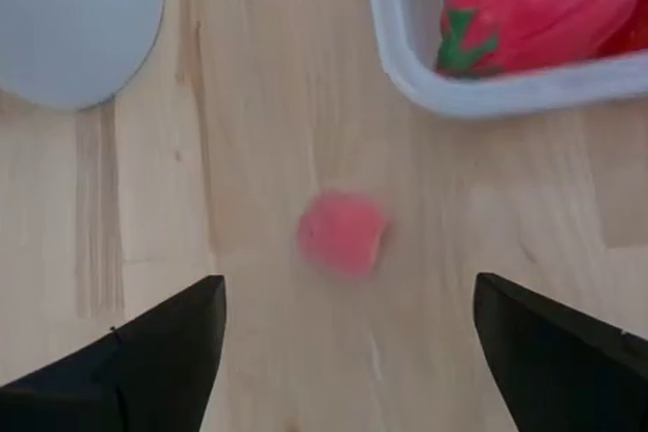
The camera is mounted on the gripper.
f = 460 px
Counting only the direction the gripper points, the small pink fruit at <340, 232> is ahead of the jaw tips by 4.2 centimeters.
